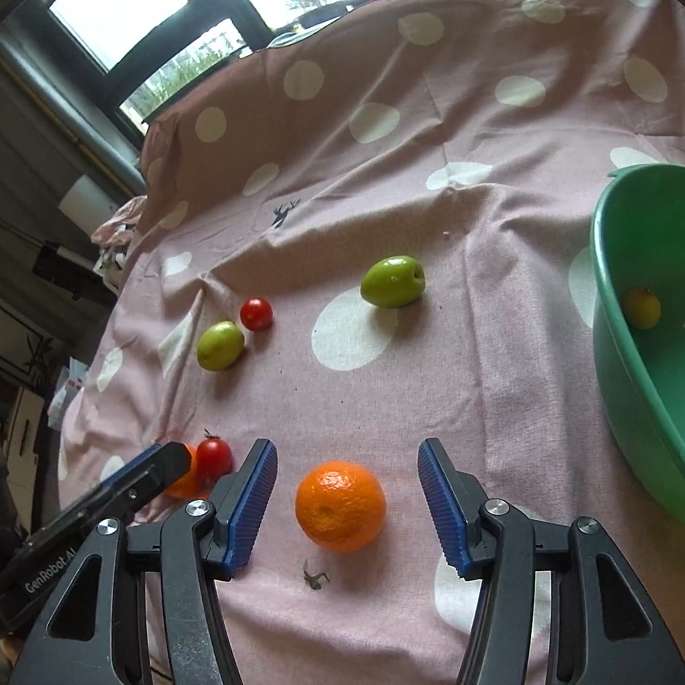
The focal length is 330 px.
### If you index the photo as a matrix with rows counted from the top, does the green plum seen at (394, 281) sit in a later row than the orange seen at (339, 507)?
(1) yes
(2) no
2

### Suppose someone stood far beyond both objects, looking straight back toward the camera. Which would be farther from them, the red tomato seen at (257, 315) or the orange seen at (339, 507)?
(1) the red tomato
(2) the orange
2

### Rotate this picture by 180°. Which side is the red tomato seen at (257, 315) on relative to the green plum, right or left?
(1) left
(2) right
2

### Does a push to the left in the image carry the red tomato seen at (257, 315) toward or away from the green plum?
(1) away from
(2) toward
1

